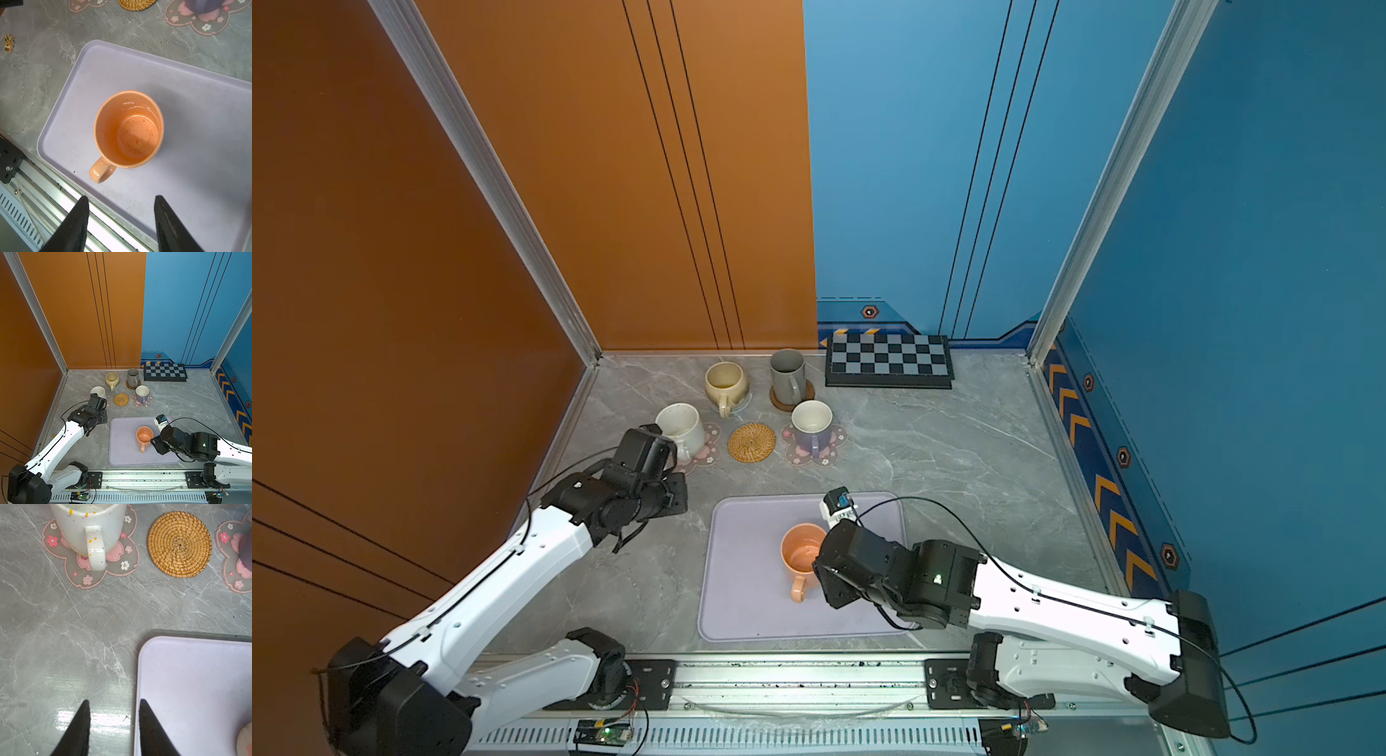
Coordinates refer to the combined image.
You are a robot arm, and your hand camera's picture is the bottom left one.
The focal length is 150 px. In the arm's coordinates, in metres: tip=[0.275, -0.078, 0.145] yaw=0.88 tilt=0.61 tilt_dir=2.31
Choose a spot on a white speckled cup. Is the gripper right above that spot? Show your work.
White speckled cup: at (88, 518)
Where the gripper would land: (107, 671)
Offset right in the image ≈ -0.023 m
Offset up in the image ≈ 0.151 m
Image right, in the arm's axes = (cos(yaw), sin(yaw)) = (cos(0.88), sin(0.88)) = (0.637, 0.771)
Image up, in the arm's axes = (-sin(yaw), cos(yaw)) = (-0.771, 0.637)
Move = offset right × image right + offset up × image up = -0.023 × (0.637, 0.771) + 0.151 × (-0.771, 0.637) = (-0.131, 0.078) m
Target = tip + move = (0.275, -0.078) + (-0.131, 0.078) = (0.144, 0.000) m
Length of the move = √((-0.131)² + 0.078²) = 0.152 m
Lined up (within 0.02 m)? 0.152 ≥ 0.02, so no
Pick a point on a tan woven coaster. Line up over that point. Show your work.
Tan woven coaster: at (179, 544)
Where the gripper would land: (107, 671)
Offset right in the image ≈ 0.117 m
Offset up in the image ≈ 0.189 m
Image right, in the arm's axes = (cos(yaw), sin(yaw)) = (cos(0.88), sin(0.88)) = (0.637, 0.771)
Image up, in the arm's axes = (-sin(yaw), cos(yaw)) = (-0.771, 0.637)
Move = offset right × image right + offset up × image up = 0.117 × (0.637, 0.771) + 0.189 × (-0.771, 0.637) = (-0.071, 0.211) m
Target = tip + move = (0.275, -0.078) + (-0.071, 0.211) = (0.204, 0.133) m
Length of the move = √((-0.071)² + 0.211²) = 0.223 m
Lined up before moving (within 0.02 m)? 0.223 ≥ 0.02, so no
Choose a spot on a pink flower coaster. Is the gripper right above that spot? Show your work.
Pink flower coaster: at (91, 580)
Where the gripper would land: (107, 671)
Offset right in the image ≈ -0.025 m
Offset up in the image ≈ 0.130 m
Image right, in the arm's axes = (cos(yaw), sin(yaw)) = (cos(0.88), sin(0.88)) = (0.637, 0.771)
Image up, in the arm's axes = (-sin(yaw), cos(yaw)) = (-0.771, 0.637)
Move = offset right × image right + offset up × image up = -0.025 × (0.637, 0.771) + 0.130 × (-0.771, 0.637) = (-0.116, 0.064) m
Target = tip + move = (0.275, -0.078) + (-0.116, 0.064) = (0.159, -0.014) m
Length of the move = √((-0.116)² + 0.064²) = 0.132 m
Lined up (within 0.02 m)? 0.132 ≥ 0.02, so no
